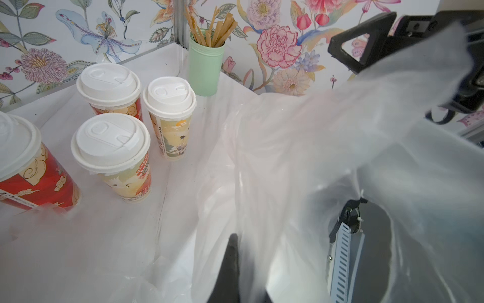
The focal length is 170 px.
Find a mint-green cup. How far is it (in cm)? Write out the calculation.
Pixel: (204, 57)
Opposite edges: (189, 63), (220, 69)
Size in pixels = √((220 − 189)² + (69 − 63)²) = 32 px
Actual size ≈ 9.3 cm
Distance from the camera = focal length × actual size / size in pixels = 170 × 9.3 / 32 = 49.4 cm
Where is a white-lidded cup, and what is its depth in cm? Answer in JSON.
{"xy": [169, 95], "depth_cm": 29.2}
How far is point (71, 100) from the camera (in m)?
0.434
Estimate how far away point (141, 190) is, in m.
0.317
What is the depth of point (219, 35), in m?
0.464
